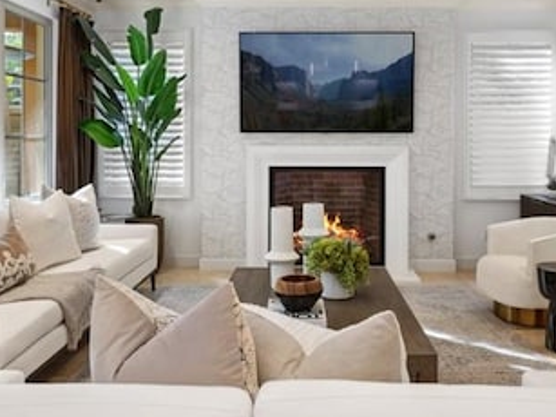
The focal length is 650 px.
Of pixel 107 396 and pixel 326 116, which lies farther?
pixel 326 116

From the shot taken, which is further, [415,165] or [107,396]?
[415,165]

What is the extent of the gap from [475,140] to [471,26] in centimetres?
112

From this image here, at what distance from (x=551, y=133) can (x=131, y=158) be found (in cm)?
401

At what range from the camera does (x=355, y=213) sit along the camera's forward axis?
6274 mm

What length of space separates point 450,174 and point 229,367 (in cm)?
499

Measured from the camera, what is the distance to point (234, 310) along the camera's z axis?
5.00 ft

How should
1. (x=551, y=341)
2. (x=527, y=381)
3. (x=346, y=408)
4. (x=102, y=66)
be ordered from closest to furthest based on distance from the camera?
1. (x=346, y=408)
2. (x=527, y=381)
3. (x=551, y=341)
4. (x=102, y=66)

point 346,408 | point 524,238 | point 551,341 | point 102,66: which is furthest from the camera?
point 102,66

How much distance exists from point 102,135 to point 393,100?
8.81 feet

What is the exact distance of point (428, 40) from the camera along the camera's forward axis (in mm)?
5976

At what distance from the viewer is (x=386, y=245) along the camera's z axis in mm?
6137

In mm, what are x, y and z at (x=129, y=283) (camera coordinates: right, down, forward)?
(-1046, 520, 4801)

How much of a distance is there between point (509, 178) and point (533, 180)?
0.23 metres

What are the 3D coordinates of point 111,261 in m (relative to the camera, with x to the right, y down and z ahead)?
(-1.09, 0.34, 4.44)

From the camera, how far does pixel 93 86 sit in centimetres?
616

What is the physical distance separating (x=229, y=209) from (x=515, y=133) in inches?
113

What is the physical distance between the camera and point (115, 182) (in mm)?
6507

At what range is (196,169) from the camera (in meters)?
6.34

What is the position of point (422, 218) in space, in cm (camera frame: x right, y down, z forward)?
(139, 9, 618)

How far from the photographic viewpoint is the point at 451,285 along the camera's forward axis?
5.59 metres

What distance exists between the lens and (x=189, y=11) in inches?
245

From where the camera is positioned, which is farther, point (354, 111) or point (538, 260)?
point (354, 111)
